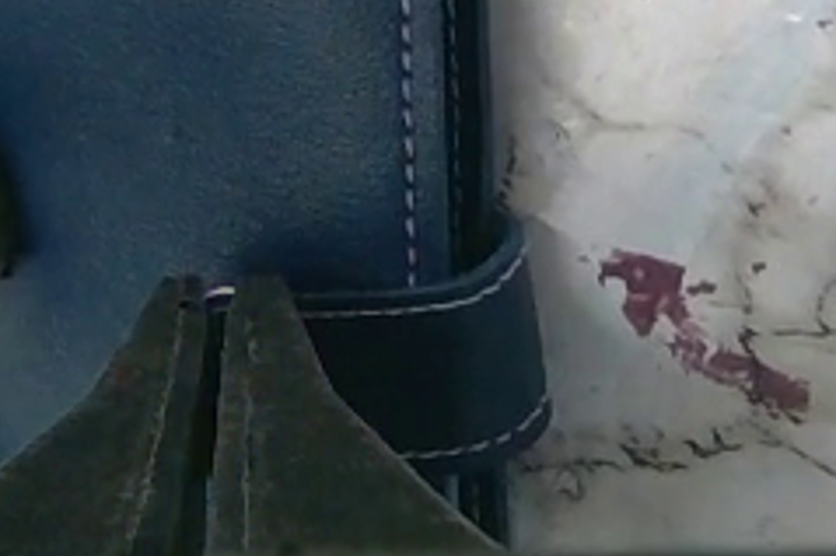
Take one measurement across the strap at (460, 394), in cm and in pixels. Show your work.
Actual size ≈ 2.1 cm
Endpoints: (418, 287), (488, 462)
Apparent size = √((488 - 418)² + (462 - 287)²) = 188 px
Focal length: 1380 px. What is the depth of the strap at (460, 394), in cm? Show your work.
Depth = focal length · actual size / apparent size = 1380 · 2.1 / 188 = 15.4 cm
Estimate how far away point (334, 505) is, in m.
0.084
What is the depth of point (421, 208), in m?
0.146
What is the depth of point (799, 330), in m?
0.142
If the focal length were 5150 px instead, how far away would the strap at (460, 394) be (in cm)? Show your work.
Depth = focal length · actual size / apparent size = 5150 · 2.1 / 188 = 57.5 cm
